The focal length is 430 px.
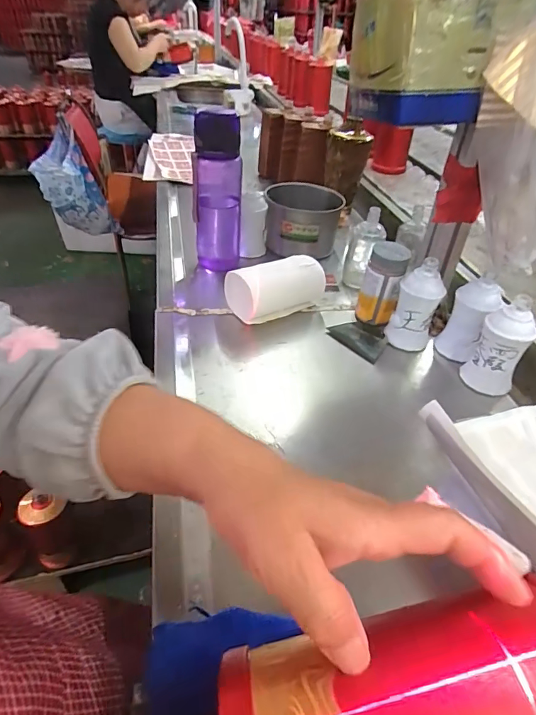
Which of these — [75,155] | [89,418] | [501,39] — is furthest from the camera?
[75,155]

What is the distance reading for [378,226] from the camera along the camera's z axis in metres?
0.66

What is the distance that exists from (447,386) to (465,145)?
29.2cm

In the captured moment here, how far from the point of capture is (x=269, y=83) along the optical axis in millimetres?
2149

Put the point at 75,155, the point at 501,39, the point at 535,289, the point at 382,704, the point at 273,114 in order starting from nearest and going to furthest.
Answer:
the point at 382,704 → the point at 501,39 → the point at 535,289 → the point at 273,114 → the point at 75,155

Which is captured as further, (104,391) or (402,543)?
(104,391)

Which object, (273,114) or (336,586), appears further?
(273,114)

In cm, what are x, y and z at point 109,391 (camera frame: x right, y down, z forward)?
(-9.0, 1.9, 24.6)

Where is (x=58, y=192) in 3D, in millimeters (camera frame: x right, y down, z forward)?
(-598, -470, 1230)

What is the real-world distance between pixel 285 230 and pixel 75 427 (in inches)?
23.12

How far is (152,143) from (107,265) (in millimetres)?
1128

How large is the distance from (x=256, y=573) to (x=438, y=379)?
1.469 ft

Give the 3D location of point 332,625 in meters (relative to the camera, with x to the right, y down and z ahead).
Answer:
(0.026, 0.108, 0.174)

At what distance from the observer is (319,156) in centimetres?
96.8

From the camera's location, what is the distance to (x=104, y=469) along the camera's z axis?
244 mm

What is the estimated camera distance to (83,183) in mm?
1293

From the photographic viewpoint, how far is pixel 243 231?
0.72m

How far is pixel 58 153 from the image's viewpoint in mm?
1233

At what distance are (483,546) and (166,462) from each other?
152 millimetres

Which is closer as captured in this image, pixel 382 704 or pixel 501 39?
pixel 382 704

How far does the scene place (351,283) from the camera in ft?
2.33

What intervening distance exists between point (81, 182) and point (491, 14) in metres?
1.19

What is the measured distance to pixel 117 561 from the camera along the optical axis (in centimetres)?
92.9
